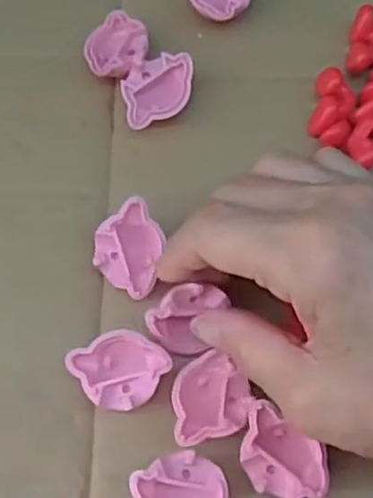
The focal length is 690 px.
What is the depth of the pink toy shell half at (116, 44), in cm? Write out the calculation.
Endpoints: (117, 9), (117, 78)
Real span: about 3.0 cm
Span in the image = 78 - 9 = 69 px
Distance = focal length * real span / span in the image = 690 * 3.0 / 69 = 30.0 cm
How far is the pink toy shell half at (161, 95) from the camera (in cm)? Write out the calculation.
Endpoints: (161, 53), (161, 120)
Real span: about 2.9 cm
Span in the image = 120 - 53 = 67 px
Distance = focal length * real span / span in the image = 690 * 2.9 / 67 = 29.9 cm
